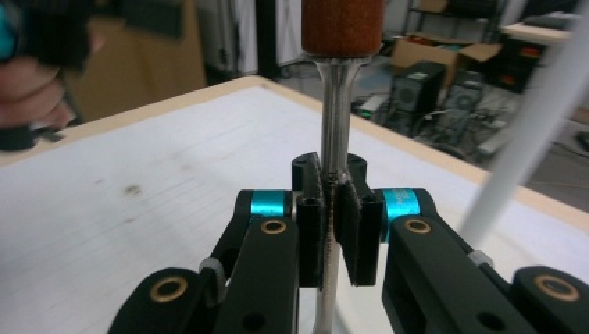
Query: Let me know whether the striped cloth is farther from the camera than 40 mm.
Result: I can't spot any striped cloth.
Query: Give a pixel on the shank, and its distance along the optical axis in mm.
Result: 334,148, 91 mm
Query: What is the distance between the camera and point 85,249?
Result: 304 mm from the camera.
